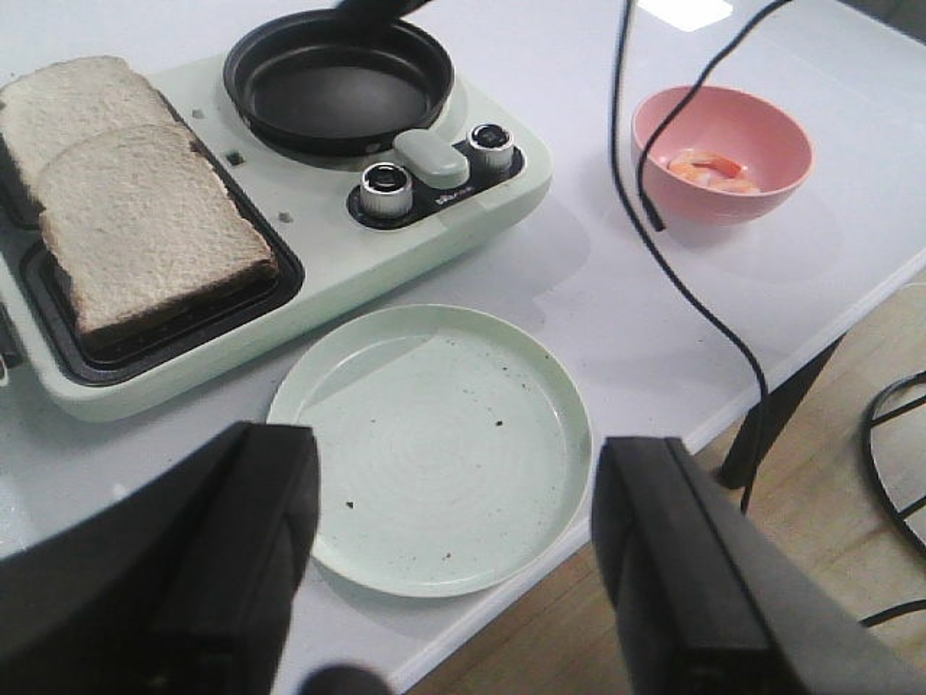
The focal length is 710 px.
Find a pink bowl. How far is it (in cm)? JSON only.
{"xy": [725, 122], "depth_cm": 58.8}
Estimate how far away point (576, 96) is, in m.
0.657
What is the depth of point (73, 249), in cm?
36.4
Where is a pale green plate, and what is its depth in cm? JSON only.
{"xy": [452, 427], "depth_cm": 42.6}
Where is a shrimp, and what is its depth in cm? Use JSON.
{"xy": [709, 170], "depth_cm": 58.2}
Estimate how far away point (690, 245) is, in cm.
54.5
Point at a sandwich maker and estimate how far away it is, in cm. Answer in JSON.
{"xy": [355, 225], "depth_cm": 45.1}
